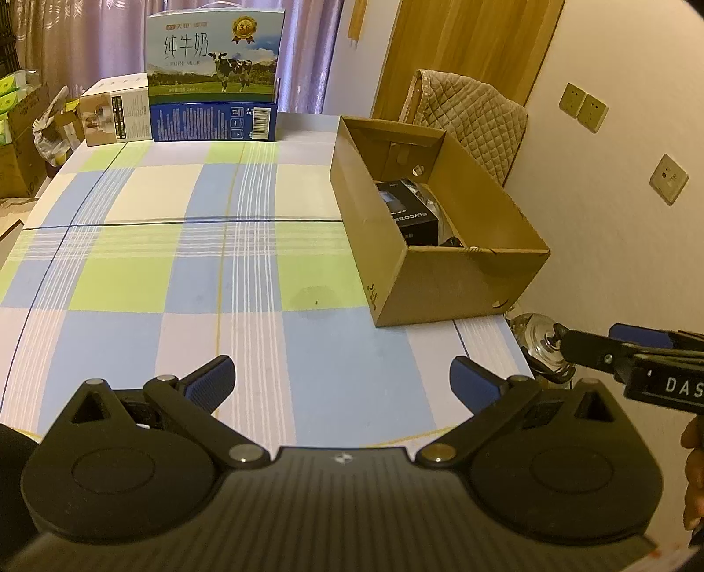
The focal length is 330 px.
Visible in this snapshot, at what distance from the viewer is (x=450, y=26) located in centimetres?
65.5

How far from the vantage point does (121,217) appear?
0.44 m

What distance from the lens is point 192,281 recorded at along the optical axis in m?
0.39

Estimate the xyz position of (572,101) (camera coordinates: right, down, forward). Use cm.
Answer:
(66.1, -51.0, 67.0)

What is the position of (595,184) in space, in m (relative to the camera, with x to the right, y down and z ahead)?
(0.670, -0.250, 0.655)

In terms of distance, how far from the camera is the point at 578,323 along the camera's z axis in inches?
29.09

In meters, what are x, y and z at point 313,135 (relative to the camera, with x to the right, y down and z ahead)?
(-0.069, -0.337, 0.722)

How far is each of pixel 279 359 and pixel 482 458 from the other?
31.1 cm

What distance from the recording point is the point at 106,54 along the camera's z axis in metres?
1.04

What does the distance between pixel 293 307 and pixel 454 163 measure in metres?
0.39

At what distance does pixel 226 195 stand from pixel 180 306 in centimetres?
23.4

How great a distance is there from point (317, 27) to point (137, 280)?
145.2 centimetres

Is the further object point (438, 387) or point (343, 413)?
point (438, 387)

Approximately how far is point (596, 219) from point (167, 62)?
1.07 m

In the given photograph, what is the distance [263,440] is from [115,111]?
2.342 ft

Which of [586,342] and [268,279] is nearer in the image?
[586,342]

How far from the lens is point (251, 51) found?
19.98 inches

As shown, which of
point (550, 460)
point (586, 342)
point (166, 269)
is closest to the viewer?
point (550, 460)

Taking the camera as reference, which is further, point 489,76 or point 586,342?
point 489,76

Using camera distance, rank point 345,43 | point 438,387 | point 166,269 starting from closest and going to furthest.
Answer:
point 438,387, point 166,269, point 345,43

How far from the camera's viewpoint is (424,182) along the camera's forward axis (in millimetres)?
653

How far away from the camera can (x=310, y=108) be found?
5.068 ft

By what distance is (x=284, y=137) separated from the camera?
69.1 centimetres
